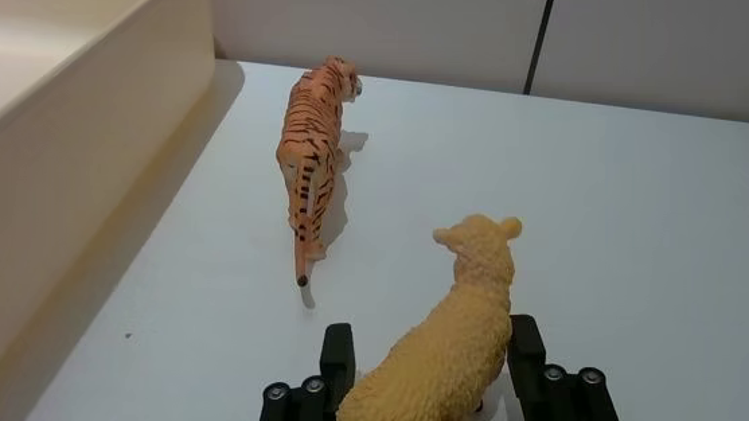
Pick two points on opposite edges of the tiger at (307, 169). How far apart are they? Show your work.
Real size: about 2.3 cm
Edges: (279, 163), (335, 175)
Apparent size = sqrt((335 - 279)^2 + (175 - 163)^2) = 57 px
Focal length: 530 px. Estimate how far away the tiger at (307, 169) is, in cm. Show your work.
Distance = focal length * real size / apparent size = 530 * 2.3 / 57 = 21.4 cm
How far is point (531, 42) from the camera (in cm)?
35.1
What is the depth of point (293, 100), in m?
0.236
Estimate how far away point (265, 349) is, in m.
0.197
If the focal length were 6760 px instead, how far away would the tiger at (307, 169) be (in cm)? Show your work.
Distance = focal length * real size / apparent size = 6760 * 2.3 / 57 = 272.8 cm
